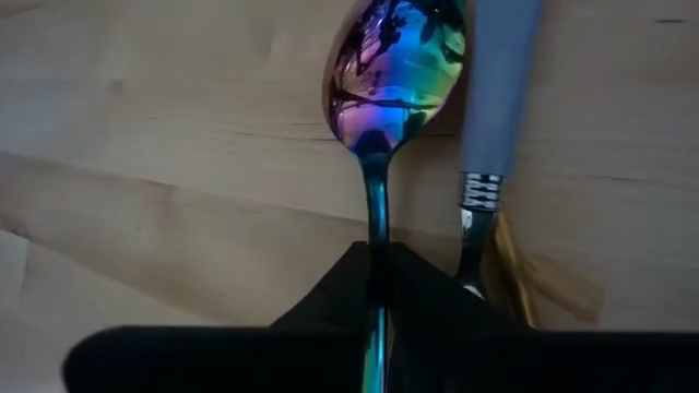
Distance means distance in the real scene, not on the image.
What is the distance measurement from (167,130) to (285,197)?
69mm

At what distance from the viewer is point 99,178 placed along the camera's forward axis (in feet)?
0.57

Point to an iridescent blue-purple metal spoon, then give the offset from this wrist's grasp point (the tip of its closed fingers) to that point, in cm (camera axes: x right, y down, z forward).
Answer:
(399, 60), offset (0.2, -5.5, -2.0)

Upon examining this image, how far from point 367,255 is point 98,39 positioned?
0.18 meters

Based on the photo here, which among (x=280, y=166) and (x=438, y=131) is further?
(x=280, y=166)

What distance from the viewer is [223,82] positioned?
0.467ft

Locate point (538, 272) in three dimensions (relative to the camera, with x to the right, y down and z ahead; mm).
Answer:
(50, 19, 94)

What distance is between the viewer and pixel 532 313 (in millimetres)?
93

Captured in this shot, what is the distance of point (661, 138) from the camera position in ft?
0.28

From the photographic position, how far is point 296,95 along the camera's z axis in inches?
5.03

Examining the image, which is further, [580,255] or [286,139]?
[286,139]

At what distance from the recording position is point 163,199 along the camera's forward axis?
154 mm

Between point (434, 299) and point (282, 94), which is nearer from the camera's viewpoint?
point (434, 299)

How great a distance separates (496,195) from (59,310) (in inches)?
8.56

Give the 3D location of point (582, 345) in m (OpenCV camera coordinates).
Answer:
(0.023, 0.014, 0.035)

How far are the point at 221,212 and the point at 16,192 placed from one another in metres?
0.16

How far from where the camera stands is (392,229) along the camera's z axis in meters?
0.11

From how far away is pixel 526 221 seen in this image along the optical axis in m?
0.10
